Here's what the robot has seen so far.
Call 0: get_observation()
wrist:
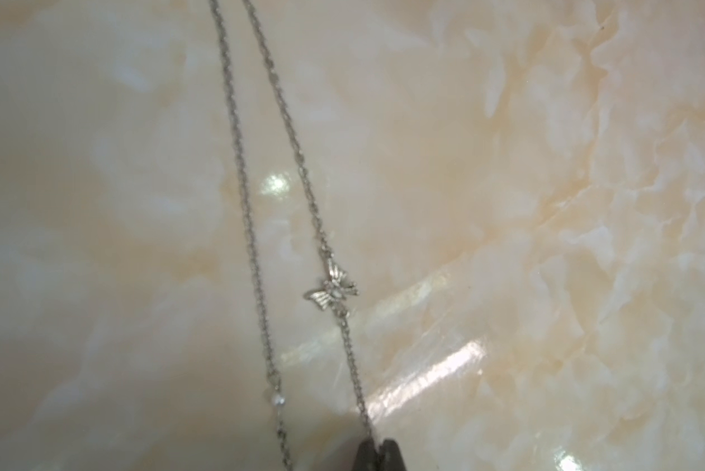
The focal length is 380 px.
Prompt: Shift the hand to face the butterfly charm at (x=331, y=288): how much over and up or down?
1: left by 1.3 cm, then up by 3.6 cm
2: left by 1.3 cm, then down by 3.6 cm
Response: 1

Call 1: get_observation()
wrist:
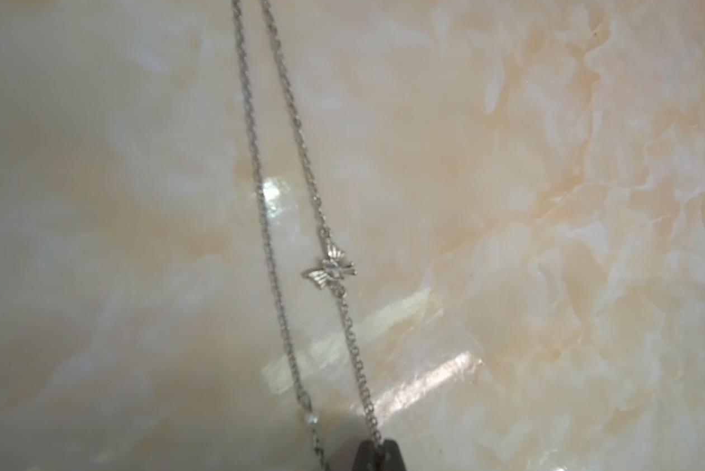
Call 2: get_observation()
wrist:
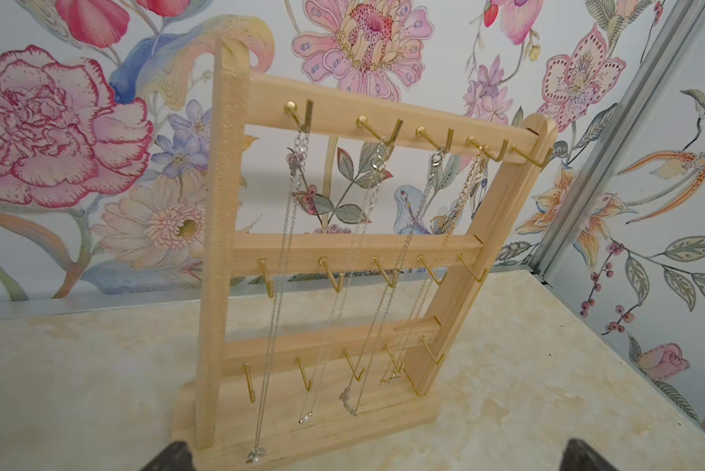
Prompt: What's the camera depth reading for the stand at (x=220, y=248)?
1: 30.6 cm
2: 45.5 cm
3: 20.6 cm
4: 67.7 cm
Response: 3

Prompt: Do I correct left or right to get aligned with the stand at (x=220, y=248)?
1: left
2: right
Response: 1

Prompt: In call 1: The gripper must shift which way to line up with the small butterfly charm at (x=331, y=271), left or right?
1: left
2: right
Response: 1

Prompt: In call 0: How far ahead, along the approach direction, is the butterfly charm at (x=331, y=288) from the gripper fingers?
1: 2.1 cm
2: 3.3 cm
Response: 1

